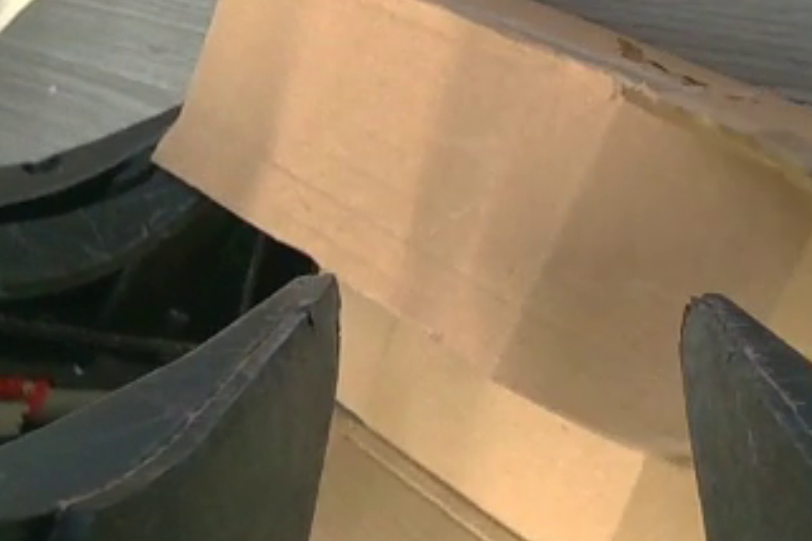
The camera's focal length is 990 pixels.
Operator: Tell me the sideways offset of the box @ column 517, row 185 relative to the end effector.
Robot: Right 0.001 m
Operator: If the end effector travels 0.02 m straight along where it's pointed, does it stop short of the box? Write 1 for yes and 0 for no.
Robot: 1
